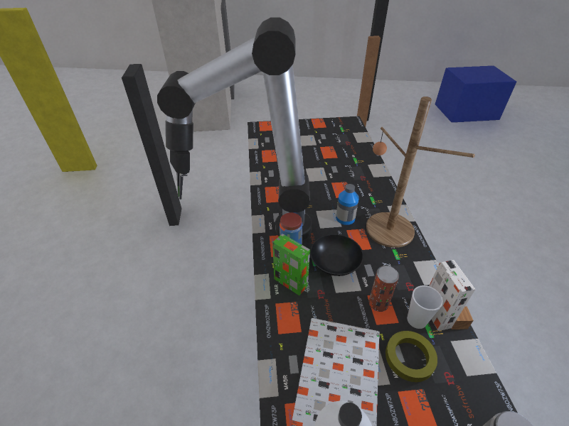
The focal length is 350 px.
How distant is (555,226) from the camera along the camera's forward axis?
7.162 ft

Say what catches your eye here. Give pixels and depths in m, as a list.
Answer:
- box (450, 293): 0.811 m
- bottle (347, 205): 1.113 m
- cup (426, 300): 0.890 m

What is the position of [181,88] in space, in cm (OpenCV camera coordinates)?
(-25.9, -31.3, 88.2)

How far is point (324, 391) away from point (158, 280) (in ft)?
4.488

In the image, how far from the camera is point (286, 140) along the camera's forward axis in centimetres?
89.1

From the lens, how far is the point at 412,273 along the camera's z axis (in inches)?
40.21

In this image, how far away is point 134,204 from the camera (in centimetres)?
236.2

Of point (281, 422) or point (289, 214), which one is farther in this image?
point (289, 214)

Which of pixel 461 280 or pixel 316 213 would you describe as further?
pixel 316 213

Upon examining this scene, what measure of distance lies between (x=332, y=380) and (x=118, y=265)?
1.589m

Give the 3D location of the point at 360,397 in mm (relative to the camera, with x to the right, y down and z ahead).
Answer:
(164, 397, 755)

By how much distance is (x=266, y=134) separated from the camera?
1602 millimetres

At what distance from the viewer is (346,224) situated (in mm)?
1168

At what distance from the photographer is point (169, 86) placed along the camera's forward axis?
0.877m

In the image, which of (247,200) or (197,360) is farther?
(247,200)

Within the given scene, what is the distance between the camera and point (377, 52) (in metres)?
2.265

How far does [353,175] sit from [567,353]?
1.296 metres

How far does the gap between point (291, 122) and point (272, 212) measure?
42.2 centimetres
